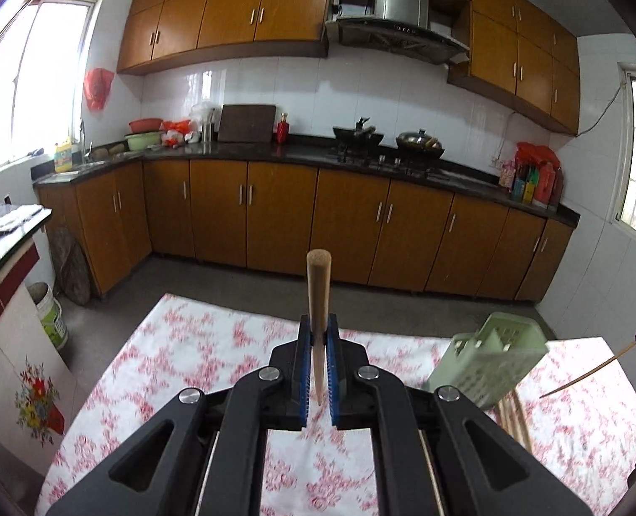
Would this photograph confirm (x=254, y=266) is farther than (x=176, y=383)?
Yes

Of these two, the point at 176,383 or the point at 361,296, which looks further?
the point at 361,296

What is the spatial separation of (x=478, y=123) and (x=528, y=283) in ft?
4.104

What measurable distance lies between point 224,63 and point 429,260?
2015mm

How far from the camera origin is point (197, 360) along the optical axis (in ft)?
1.050

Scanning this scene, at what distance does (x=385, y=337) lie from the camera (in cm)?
40.7

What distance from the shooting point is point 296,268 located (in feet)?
5.077

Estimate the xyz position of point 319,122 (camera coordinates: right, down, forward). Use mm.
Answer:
(7, -945, 1627)

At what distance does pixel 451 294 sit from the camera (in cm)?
164.7

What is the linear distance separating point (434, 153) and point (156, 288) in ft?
6.079

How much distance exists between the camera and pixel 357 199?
4.300 ft

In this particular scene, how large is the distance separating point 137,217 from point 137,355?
1.438m

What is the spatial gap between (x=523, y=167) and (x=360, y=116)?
134.0 cm

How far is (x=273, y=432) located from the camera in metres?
0.250

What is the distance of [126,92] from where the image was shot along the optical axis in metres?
1.350

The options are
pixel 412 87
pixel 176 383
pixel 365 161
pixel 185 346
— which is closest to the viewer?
pixel 176 383

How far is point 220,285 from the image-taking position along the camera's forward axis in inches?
58.00

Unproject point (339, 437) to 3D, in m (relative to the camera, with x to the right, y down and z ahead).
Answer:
(0.025, 0.213, 0.253)

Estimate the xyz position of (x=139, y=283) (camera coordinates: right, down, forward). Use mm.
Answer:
(-1117, 160, 1335)

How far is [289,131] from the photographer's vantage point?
1.671 m

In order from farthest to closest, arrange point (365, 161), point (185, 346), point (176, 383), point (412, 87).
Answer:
point (412, 87) → point (365, 161) → point (185, 346) → point (176, 383)

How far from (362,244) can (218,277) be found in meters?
0.904

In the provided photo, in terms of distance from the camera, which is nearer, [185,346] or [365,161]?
[185,346]
